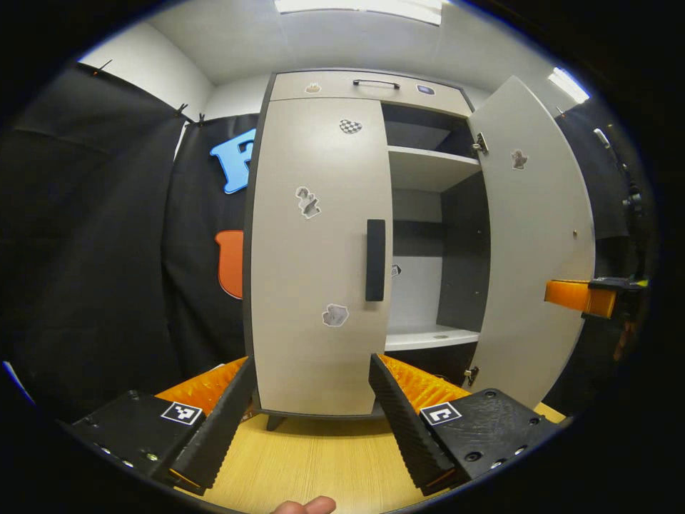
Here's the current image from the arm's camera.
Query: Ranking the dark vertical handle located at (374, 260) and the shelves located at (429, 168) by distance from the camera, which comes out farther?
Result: the shelves
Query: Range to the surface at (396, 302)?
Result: roughly 68.1 cm
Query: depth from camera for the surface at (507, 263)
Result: roughly 35.1 cm
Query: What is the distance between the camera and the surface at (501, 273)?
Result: roughly 37.0 cm
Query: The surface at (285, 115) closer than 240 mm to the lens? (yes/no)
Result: no
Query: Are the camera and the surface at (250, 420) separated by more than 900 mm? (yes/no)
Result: no
